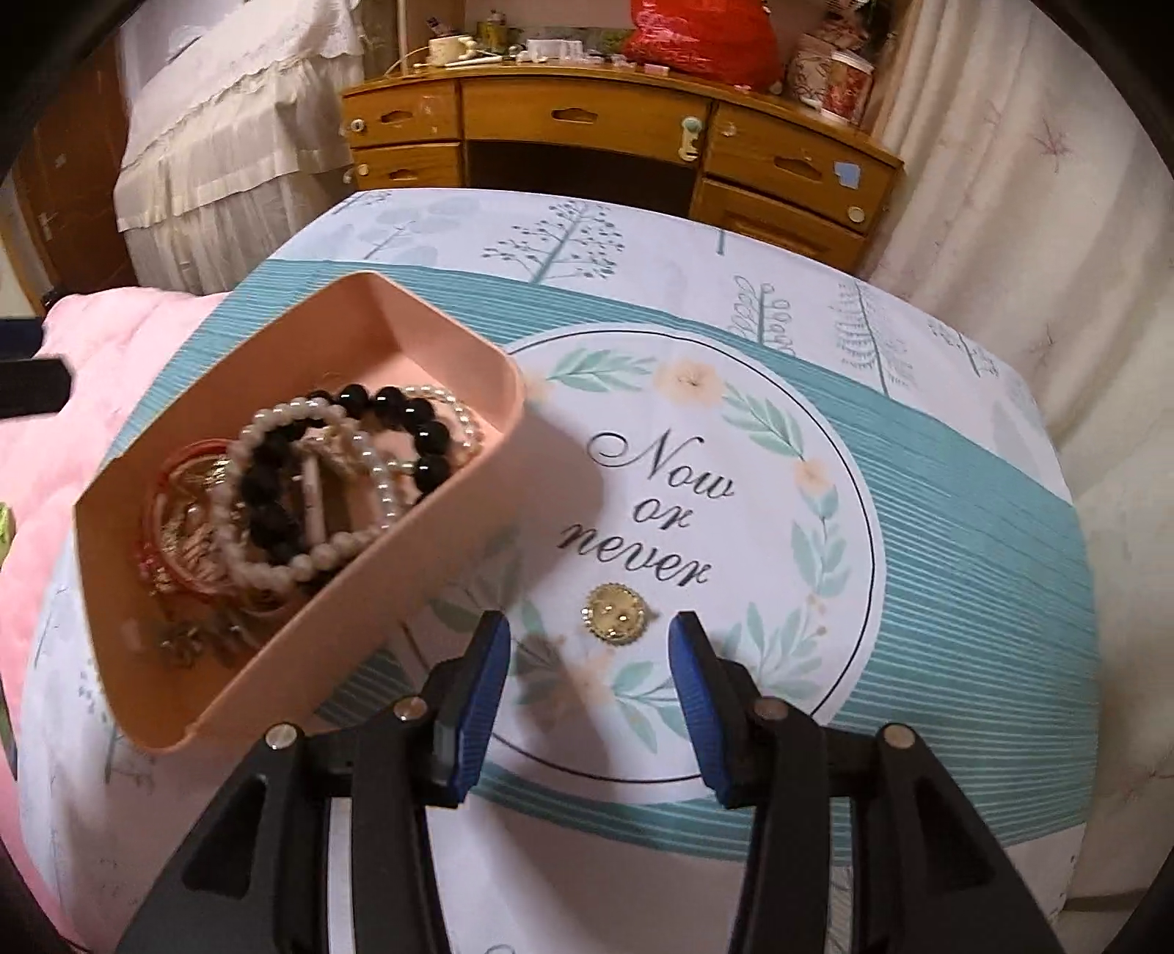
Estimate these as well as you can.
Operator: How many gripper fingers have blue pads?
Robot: Two gripper fingers have blue pads.
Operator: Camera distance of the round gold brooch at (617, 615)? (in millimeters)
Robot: 140mm
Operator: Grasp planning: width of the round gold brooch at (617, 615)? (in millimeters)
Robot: 22mm
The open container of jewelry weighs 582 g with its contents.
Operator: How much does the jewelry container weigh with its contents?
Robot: It weighs 582 g with its contents.
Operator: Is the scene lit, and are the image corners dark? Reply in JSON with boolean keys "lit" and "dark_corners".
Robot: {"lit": true, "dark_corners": true}
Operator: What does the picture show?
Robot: A gripper reaches toward a small round gold object on a patterned tablecloth, beside an open container of beaded jewelry, with a wooden desk in the background.
